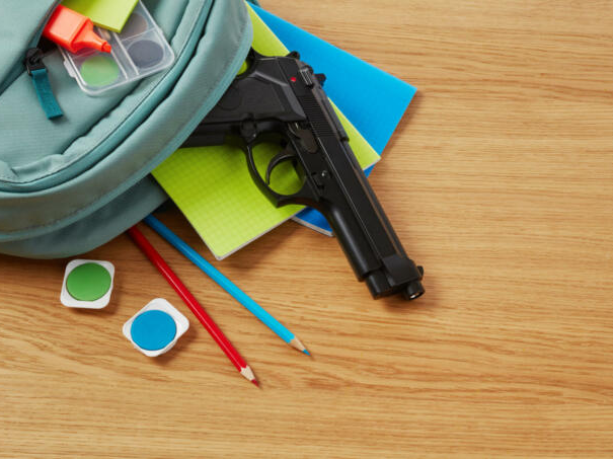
the light blue pencil near <225, 284> / the paint palette tray near <123, 56> distance (cm) = 19
the blue notebook near <347, 92> farther than the paint palette tray near <123, 56> by (cm) = 12
depth to the point at <291, 350> (cm) = 72
viewer distance to the black pistol (cm) = 75
depth at the red pencil near <193, 303> (cm) = 72
